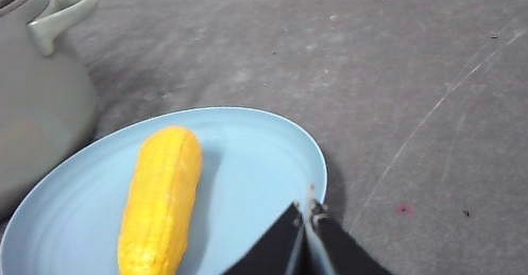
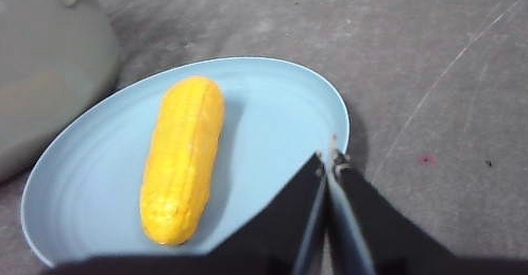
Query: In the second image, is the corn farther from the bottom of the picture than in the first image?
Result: yes
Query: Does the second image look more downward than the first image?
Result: yes
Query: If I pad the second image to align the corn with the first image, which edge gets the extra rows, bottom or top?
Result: top
